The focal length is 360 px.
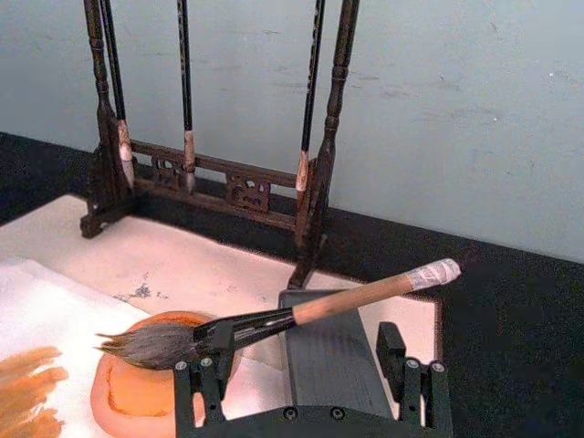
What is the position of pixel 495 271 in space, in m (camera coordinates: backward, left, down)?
(-0.413, -0.237, 0.060)

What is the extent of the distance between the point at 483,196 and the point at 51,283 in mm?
492

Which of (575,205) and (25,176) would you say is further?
(25,176)

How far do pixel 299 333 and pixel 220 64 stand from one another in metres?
0.389

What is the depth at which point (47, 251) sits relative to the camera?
389mm

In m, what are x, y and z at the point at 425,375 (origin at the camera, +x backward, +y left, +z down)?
(-0.137, -0.052, 0.060)

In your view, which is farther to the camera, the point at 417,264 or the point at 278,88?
the point at 278,88

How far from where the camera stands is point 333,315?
0.890 feet

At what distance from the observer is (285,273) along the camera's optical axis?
0.384m

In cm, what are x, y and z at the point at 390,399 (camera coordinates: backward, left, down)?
(-26.1, -7.3, 13.2)

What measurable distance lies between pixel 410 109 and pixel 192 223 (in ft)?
0.994

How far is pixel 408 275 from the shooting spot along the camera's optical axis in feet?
0.786

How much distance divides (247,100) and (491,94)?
302 millimetres

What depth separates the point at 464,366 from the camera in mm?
296

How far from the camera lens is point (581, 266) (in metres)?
0.430

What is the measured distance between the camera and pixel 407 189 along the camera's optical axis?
47.8 centimetres

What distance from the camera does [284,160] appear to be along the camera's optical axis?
522 mm

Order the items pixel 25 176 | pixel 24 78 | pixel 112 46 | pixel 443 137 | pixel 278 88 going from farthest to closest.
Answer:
pixel 24 78, pixel 25 176, pixel 278 88, pixel 443 137, pixel 112 46

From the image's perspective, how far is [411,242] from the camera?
45.6 centimetres

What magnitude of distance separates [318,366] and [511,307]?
0.244m

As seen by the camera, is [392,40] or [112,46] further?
[392,40]

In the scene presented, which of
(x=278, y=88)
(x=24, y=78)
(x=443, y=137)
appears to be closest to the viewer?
(x=443, y=137)

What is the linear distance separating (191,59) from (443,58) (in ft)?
1.081
